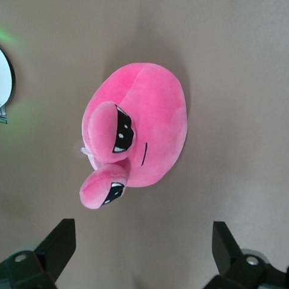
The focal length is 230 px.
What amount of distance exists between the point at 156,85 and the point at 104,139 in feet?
0.34

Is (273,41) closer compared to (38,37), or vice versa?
(273,41)

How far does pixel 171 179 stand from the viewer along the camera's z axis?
0.41 metres

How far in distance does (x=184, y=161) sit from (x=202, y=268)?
0.22 m

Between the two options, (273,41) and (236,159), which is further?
(236,159)

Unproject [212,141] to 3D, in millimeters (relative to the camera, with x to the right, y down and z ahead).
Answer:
(107, -5, 359)

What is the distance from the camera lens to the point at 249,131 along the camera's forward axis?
332 millimetres

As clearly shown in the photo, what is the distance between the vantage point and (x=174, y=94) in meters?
0.30

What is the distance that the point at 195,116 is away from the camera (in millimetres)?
359

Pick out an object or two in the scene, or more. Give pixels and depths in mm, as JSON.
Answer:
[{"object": "toy", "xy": [139, 132], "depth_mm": 271}]

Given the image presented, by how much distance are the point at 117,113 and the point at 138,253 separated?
14.45 inches

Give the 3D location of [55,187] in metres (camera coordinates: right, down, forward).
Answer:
(-0.201, 0.097, 0.537)

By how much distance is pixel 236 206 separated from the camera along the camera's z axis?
372mm

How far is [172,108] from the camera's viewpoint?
29.3 centimetres

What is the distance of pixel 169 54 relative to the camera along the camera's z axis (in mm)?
350

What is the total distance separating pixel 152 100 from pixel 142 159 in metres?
0.07

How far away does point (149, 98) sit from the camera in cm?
27.9
